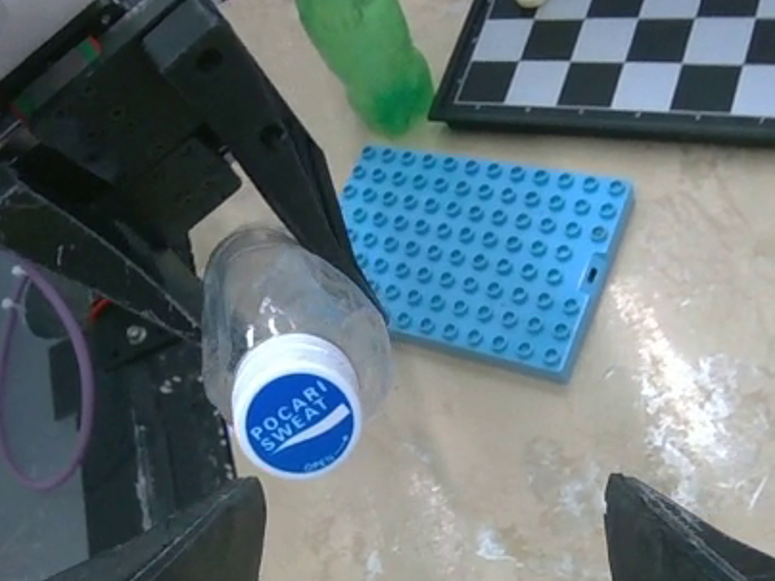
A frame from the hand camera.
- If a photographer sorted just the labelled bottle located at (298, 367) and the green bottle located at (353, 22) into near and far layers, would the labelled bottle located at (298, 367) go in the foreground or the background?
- the foreground
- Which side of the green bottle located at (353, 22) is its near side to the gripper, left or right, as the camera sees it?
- right
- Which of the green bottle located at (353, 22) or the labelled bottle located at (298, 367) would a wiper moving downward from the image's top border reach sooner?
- the green bottle
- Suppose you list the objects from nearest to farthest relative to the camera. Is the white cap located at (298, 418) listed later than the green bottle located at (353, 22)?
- no
